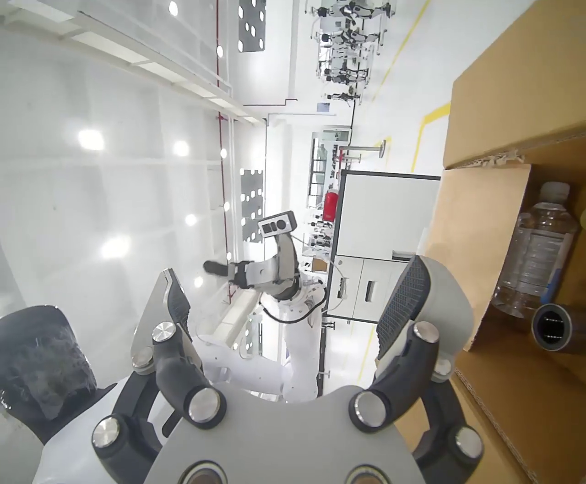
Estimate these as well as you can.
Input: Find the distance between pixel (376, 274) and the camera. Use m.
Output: about 0.999 meters
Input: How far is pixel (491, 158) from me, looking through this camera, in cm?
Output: about 23.4 centimeters
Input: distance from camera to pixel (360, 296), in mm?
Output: about 1054 millimeters
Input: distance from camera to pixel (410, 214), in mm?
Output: about 870 millimeters
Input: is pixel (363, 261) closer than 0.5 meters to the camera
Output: nope
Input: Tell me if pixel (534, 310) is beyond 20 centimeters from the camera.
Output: yep
